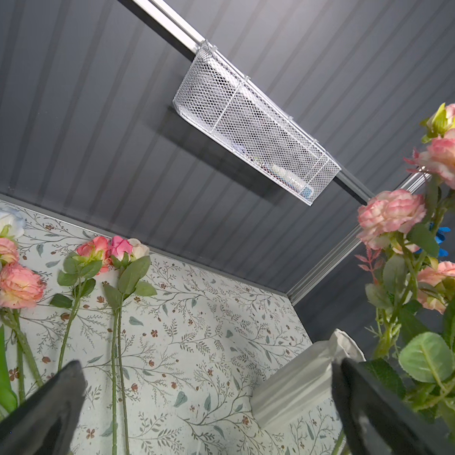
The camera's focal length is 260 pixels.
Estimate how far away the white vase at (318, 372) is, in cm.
50.8
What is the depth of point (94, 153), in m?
0.576
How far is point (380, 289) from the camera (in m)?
0.270
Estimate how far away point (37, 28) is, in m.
0.435
